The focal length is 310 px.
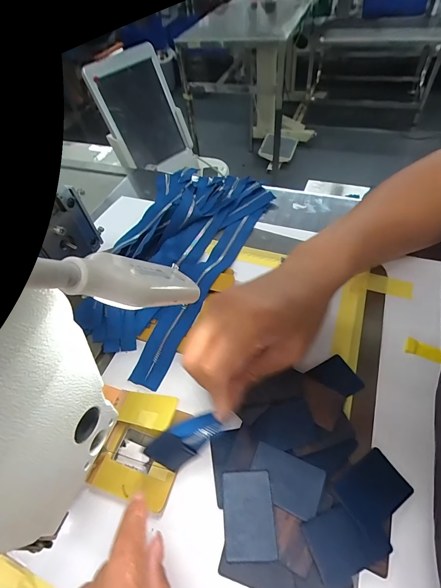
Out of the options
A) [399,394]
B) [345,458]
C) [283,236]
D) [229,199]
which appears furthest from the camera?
[229,199]

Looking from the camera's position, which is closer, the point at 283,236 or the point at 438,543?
the point at 438,543

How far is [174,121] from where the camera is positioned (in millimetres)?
645

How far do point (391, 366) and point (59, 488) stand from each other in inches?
10.70

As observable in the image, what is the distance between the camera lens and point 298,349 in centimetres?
21.3

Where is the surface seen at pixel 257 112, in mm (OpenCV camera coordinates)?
(250, -1226, 2065)

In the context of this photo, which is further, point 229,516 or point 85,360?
point 229,516

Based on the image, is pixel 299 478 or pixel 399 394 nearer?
pixel 299 478

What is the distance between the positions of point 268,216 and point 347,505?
0.323 m

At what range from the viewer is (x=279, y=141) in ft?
6.852

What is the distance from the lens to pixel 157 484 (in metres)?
0.229

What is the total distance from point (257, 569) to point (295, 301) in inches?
6.99

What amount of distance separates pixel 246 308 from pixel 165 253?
18.4cm

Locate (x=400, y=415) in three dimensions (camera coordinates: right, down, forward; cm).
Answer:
(15.5, 10.5, 26.3)

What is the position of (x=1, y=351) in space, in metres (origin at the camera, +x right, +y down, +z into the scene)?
(-0.068, 0.018, 0.095)

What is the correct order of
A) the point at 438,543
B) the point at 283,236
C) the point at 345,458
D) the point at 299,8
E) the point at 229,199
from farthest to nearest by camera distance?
the point at 299,8, the point at 229,199, the point at 283,236, the point at 345,458, the point at 438,543

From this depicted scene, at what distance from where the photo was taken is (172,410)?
0.727 feet

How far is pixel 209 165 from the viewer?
692 millimetres

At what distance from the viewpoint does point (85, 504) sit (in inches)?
9.04

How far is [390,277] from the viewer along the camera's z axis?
33.2 centimetres

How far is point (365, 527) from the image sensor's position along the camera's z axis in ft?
0.673

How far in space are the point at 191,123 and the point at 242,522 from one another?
2.100m

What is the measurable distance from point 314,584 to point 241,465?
0.258ft
